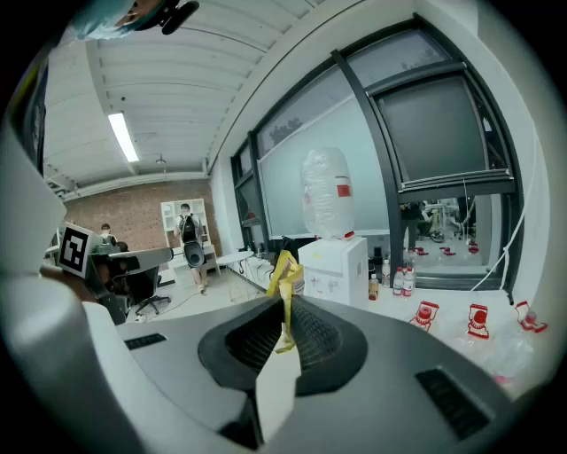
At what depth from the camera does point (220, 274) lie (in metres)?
3.016

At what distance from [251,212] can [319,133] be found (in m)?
1.888

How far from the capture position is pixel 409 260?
2.766 feet

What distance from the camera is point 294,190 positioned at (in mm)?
1635

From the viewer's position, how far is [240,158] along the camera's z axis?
8.863ft

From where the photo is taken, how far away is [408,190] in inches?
27.79

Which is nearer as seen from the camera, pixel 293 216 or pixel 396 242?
pixel 396 242

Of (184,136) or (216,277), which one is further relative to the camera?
(216,277)

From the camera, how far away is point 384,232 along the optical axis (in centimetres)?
94.3

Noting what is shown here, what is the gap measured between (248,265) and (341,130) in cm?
230.7

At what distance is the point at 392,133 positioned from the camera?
71.2cm

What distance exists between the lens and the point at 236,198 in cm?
288.0

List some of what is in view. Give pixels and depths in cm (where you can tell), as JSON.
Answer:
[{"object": "person", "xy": [182, 228]}, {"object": "white cabinet", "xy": [336, 265], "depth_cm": 60.2}, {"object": "crumpled yellow packet", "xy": [285, 272]}, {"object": "large clear water bottle", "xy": [324, 194]}]

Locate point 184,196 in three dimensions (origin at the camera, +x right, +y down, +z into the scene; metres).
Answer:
(-2.709, -0.823, 3.027)

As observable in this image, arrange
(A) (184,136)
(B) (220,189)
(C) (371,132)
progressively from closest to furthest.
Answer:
1. (C) (371,132)
2. (A) (184,136)
3. (B) (220,189)

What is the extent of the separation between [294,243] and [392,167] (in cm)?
122.7

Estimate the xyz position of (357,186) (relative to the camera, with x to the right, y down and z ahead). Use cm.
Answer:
(61.8, -35.3, 105.8)

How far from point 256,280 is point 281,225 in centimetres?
97.4
